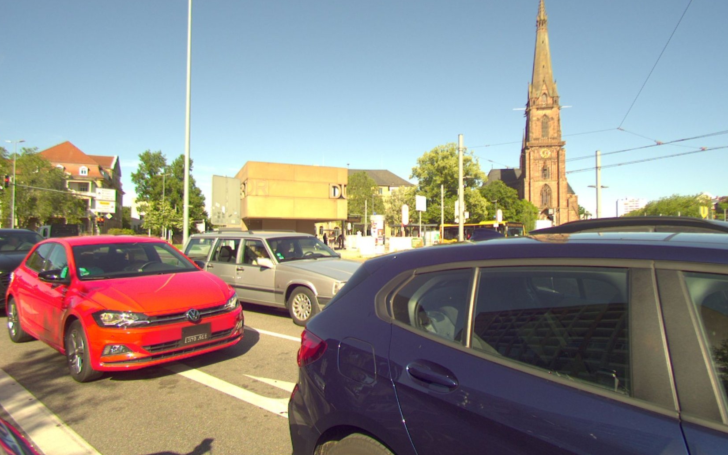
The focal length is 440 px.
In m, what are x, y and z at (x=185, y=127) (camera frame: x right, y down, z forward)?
(-6.61, -3.60, 16.29)

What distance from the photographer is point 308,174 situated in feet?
130

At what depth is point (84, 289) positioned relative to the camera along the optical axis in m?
4.47

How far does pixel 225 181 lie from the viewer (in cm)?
1492

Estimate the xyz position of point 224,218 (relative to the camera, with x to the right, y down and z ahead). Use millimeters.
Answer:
(-4579, -289, 14520)

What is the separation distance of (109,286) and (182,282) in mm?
726

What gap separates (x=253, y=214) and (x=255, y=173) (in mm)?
3416

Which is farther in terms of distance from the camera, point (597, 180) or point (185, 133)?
point (597, 180)

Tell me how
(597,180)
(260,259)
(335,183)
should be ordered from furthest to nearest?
(335,183), (597,180), (260,259)

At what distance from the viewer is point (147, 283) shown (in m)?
4.77

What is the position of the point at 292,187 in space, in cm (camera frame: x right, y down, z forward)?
(-634, -341, 3896)

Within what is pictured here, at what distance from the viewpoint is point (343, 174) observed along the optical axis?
4083 centimetres

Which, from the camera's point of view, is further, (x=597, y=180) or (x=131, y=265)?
(x=597, y=180)

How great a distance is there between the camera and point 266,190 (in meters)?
38.1

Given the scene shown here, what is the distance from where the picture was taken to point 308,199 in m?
39.5

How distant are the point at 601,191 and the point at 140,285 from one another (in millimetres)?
31567

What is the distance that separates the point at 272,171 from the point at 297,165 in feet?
7.76

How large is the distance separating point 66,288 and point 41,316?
75 centimetres

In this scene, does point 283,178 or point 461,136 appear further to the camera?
point 283,178

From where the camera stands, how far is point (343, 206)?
4076 cm

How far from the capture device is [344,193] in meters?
41.0

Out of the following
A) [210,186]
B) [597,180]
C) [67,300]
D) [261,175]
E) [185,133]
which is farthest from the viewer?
[261,175]

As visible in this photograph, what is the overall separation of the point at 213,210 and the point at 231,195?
874 mm
